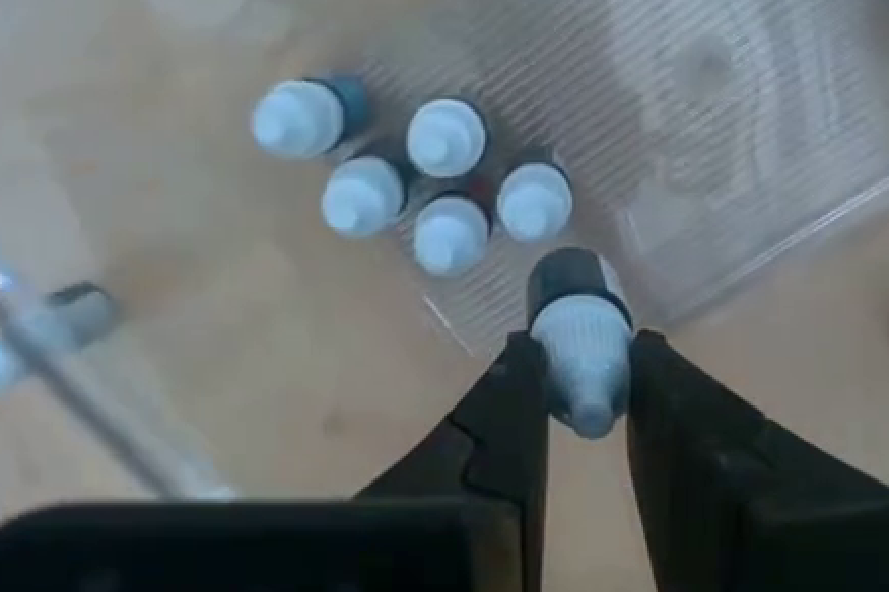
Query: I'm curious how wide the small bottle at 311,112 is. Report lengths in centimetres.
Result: 1.7cm
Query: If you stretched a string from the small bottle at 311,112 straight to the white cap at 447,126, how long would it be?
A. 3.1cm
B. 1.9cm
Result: A
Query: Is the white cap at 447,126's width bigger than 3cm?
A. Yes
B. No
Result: B
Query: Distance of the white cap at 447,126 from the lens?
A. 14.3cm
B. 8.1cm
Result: A
